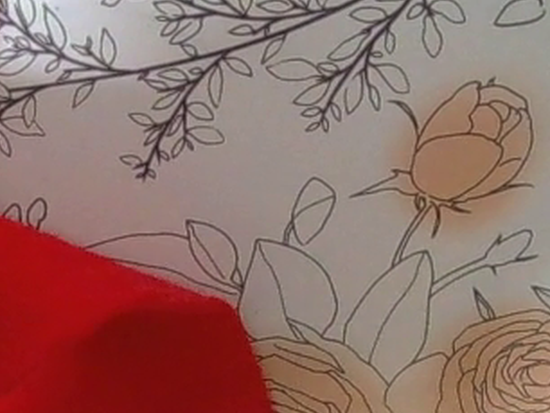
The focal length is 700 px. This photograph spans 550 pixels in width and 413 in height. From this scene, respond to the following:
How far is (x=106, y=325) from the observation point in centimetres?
10.5

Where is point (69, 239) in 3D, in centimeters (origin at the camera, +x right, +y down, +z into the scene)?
(-3.1, 0.5, 10.5)

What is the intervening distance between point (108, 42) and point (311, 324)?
0.052 meters

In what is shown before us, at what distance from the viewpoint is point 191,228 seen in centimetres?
10.6

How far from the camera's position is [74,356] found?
106 mm

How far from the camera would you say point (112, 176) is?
103mm

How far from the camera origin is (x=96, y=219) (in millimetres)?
104

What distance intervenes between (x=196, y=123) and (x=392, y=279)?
0.038 metres

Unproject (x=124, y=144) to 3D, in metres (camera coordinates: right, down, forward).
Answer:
(-0.022, -0.009, 0.102)

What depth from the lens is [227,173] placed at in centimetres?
10.4

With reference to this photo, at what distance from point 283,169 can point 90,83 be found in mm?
31

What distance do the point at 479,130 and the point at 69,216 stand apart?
0.062m

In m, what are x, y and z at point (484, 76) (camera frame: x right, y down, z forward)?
(0.030, -0.019, 0.104)

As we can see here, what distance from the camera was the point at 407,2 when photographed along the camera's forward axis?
0.331 feet

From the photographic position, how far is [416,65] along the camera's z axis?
0.103 metres

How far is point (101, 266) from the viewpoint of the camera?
105 millimetres
